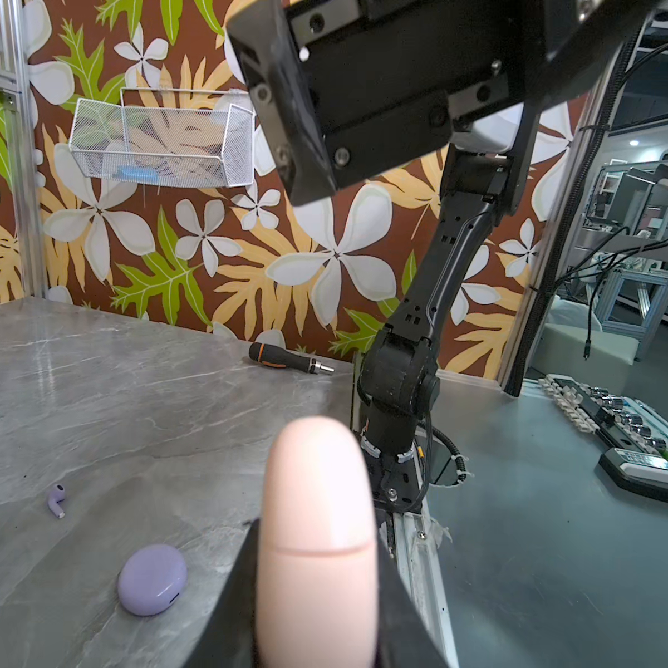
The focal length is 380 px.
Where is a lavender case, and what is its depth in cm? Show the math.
Location: (152, 580)
Edges: (127, 560), (174, 599)
Size in the image = sqrt((174 - 127)**2 + (599 - 560)**2) = 61 px
True size ~ 4.7 cm
Distance = focal length * true size / size in the image = 380 * 4.7 / 61 = 29.3 cm
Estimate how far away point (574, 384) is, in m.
0.752
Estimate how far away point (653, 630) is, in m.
0.328
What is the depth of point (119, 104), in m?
0.714
